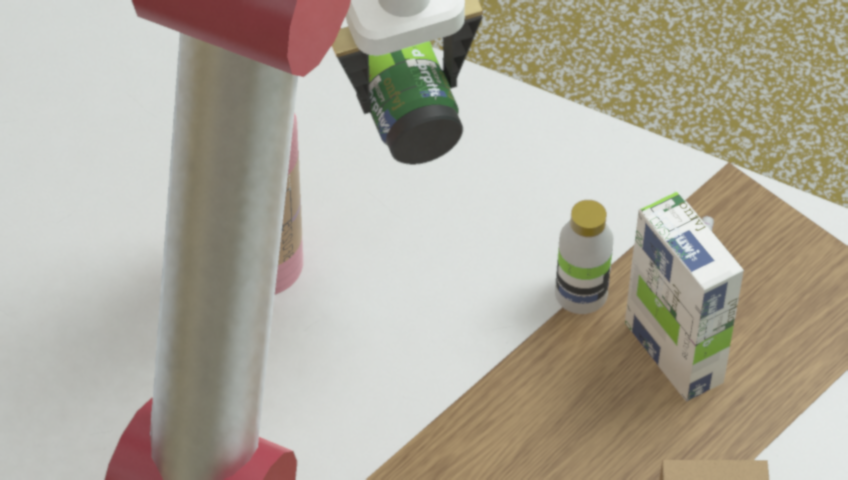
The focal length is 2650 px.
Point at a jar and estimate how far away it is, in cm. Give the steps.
Position in the image: (413, 105)
Edge pixels: (390, 53), (434, 159)
Size in pixels = √((434 - 390)² + (159 - 53)²) = 115 px
Physical size ≈ 9.2 cm
Depth = focal length × physical size / size in pixels = 2650 × 9.2 / 115 = 212.0 cm
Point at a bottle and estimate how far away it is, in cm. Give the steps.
Position in the image: (584, 259)
Edge pixels: (558, 254), (611, 258)
Size in pixels = √((611 - 558)² + (258 - 254)²) = 53 px
Physical size ≈ 4.4 cm
Depth = focal length × physical size / size in pixels = 2650 × 4.4 / 53 = 220.0 cm
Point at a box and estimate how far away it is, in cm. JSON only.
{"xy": [682, 295], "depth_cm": 212.3}
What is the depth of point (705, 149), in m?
3.581
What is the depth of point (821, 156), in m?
3.576
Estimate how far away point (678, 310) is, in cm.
214.2
